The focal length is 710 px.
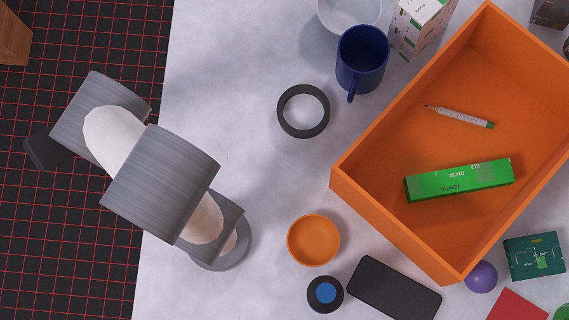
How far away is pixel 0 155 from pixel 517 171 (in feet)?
5.02

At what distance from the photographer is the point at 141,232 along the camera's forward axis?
2.05 metres

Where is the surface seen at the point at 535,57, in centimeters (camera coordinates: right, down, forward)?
(41.5, -17.0, 117.0)

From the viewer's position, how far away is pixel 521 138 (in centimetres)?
126.9

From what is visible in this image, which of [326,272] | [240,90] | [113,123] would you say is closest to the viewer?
[113,123]

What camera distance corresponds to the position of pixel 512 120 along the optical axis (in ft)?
4.19

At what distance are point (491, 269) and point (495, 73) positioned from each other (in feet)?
1.20

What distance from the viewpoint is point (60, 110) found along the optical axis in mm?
2145

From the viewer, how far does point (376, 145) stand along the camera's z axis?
1276 mm

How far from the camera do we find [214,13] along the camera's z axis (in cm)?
134.7

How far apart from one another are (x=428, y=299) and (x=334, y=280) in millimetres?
211

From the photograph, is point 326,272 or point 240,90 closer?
point 326,272

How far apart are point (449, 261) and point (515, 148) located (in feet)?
0.78

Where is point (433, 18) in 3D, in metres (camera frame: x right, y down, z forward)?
(0.245, -0.234, 1.164)

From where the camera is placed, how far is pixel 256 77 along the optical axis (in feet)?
4.32

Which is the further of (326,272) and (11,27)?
(11,27)

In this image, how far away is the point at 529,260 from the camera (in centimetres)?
119.7
